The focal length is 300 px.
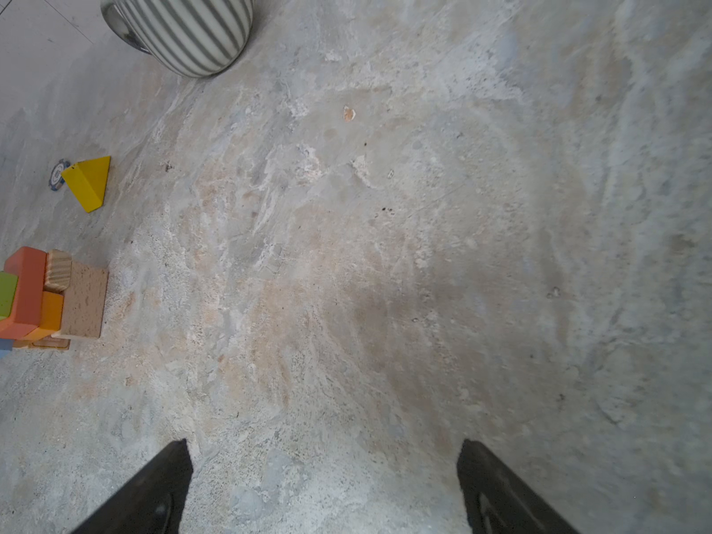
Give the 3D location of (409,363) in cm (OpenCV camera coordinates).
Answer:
(2.4, 4.4, 14.4)

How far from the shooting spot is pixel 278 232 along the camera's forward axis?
0.194 meters

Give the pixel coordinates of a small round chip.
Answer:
[58, 174]

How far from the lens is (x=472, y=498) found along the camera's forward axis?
8.4 centimetres

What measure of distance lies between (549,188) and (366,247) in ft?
0.282

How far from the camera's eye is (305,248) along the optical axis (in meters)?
0.184

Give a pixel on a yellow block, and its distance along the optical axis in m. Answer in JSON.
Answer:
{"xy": [88, 183], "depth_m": 0.278}

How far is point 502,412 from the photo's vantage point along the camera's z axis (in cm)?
12.7

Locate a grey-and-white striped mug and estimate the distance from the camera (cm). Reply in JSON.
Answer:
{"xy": [184, 32], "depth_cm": 21.7}

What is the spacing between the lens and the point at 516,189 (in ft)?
0.496

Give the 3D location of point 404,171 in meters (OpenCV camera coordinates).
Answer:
(0.025, -0.049, 0.175)

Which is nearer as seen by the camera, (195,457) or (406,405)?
(406,405)

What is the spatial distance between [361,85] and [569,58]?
107mm

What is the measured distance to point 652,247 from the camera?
0.128 meters

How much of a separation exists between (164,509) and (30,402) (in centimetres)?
32.7

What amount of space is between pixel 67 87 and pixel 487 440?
2.077 feet

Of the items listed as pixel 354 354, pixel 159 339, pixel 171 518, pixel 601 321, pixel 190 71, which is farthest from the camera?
pixel 190 71

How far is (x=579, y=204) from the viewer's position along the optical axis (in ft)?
0.459

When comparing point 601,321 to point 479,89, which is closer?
point 601,321

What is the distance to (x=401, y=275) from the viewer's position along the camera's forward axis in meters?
0.158
